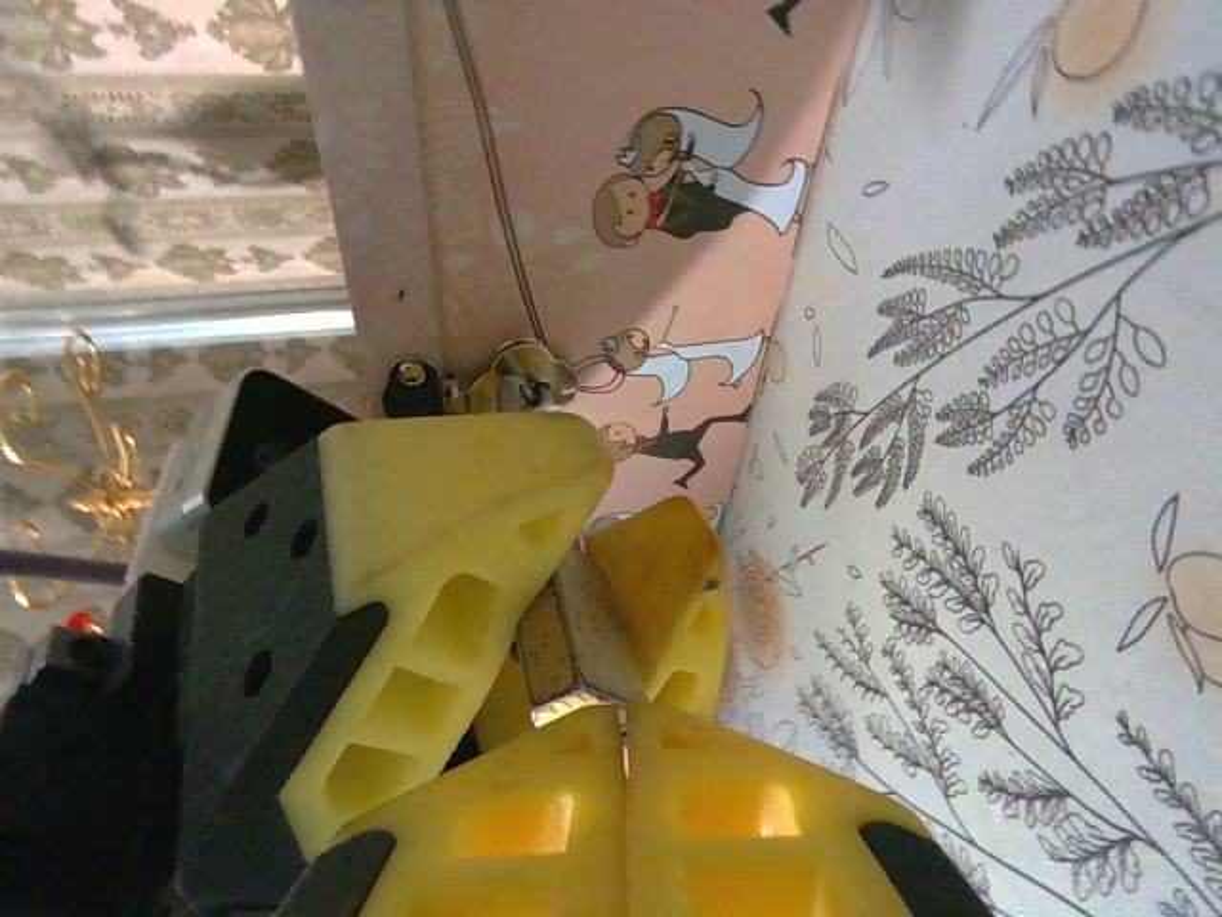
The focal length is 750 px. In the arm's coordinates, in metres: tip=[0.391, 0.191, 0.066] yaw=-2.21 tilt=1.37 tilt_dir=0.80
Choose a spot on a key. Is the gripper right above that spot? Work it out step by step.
Key: at (568, 702)
Spot straight below the gripper: (626, 742)
Offset right in the picture ≈ -0.001 m
Offset up in the picture ≈ 0.007 m
Picture right, in the arm's axes = (cos(yaw), sin(yaw)) = (cos(-2.21), sin(-2.21)) = (-0.597, -0.803)
Picture up, in the arm's axes = (-sin(yaw), cos(yaw)) = (0.803, -0.597)
Move = offset right * picture right + offset up * picture up = -0.001 * (-0.597, -0.803) + 0.007 * (0.803, -0.597) = (0.006, -0.003) m
Goal = tip + move = (0.391, 0.191) + (0.006, -0.003) = (0.397, 0.188) m
Length of the move = sqrt(0.006^2 + (-0.003)^2) = 0.007 m
Lined up (within 0.02 m)? 0.007 < 0.02, so yes
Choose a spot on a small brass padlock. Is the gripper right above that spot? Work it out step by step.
Small brass padlock: at (558, 631)
Spot straight below the gripper: (626, 742)
Offset right in the picture ≈ -0.008 m
Offset up in the picture ≈ 0.013 m
Picture right, in the arm's axes = (cos(yaw), sin(yaw)) = (cos(-2.21), sin(-2.21)) = (-0.597, -0.803)
Picture up, in the arm's axes = (-sin(yaw), cos(yaw)) = (0.803, -0.597)
Move = offset right * picture right + offset up * picture up = -0.008 * (-0.597, -0.803) + 0.013 * (0.803, -0.597) = (0.015, -0.001) m
Goal = tip + move = (0.391, 0.191) + (0.015, -0.001) = (0.406, 0.190) m
Length of the move = sqrt(0.015^2 + (-0.001)^2) = 0.015 m
Lined up (within 0.02 m)? 0.015 < 0.02, so yes
